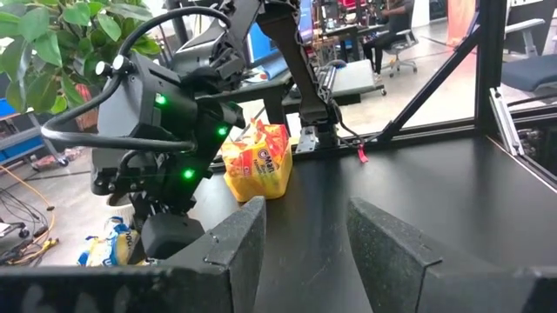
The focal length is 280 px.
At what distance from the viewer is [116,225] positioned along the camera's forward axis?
37.4 centimetres

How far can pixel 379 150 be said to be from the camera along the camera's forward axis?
674 mm

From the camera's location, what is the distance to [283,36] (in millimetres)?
518

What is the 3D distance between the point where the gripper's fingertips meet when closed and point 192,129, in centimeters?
19.2

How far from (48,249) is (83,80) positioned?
8.916 feet

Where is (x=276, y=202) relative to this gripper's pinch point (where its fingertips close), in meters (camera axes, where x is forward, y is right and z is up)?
(0.474, -0.020, -0.070)

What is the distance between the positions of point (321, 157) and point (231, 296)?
668mm

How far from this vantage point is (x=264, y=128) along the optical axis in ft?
2.010

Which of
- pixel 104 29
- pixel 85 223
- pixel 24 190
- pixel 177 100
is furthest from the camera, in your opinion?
pixel 24 190

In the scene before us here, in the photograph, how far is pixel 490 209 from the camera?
0.421 meters

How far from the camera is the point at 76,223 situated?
2.574m

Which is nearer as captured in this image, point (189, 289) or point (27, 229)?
point (189, 289)

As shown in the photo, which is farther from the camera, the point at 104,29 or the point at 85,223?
the point at 85,223

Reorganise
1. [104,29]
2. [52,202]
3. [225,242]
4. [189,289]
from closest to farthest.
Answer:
[189,289] < [225,242] < [104,29] < [52,202]

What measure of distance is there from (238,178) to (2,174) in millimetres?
4892

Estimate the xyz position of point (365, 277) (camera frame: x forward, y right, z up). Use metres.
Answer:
(0.088, 0.026, -0.037)

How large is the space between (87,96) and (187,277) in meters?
0.369

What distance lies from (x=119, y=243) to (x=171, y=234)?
15.1 cm

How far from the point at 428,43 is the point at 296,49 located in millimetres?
5564

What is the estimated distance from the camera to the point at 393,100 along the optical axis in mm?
3411

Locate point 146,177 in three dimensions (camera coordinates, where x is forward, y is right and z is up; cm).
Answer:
(28.4, -13.6, -1.9)

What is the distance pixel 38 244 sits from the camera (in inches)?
93.55

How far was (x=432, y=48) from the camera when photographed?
5.006 metres

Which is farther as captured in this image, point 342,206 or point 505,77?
point 505,77

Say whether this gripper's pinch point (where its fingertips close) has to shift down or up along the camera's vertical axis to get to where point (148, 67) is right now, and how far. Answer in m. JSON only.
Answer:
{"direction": "up", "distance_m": 0.097}

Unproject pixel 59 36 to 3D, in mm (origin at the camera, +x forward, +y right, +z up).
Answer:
(287, -228, 126)

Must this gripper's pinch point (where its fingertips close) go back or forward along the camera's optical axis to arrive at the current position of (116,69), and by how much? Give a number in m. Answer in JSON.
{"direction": "forward", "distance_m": 0.124}
